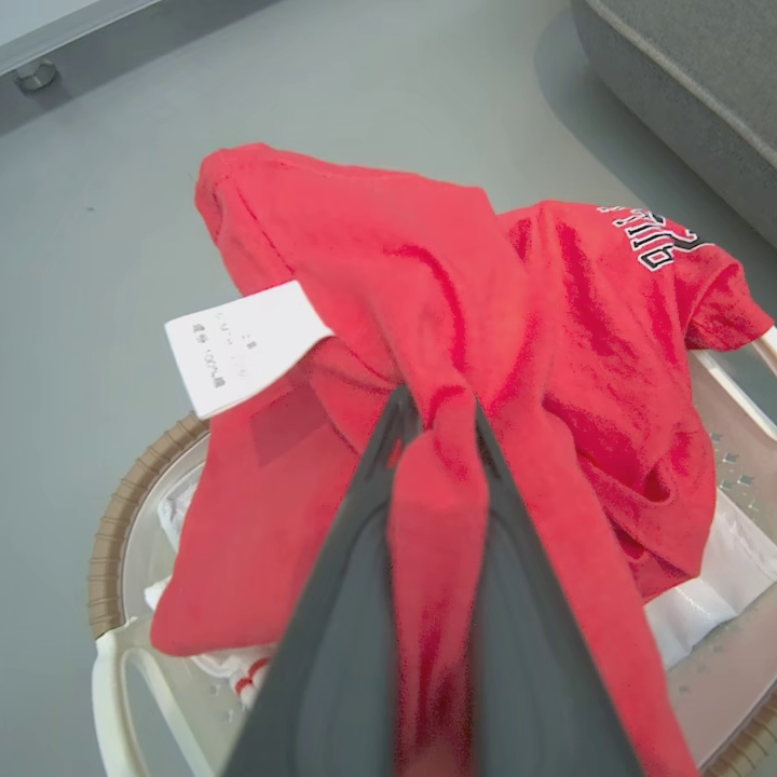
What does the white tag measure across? 3.2 cm.
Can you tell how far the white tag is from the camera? 11.8 cm.
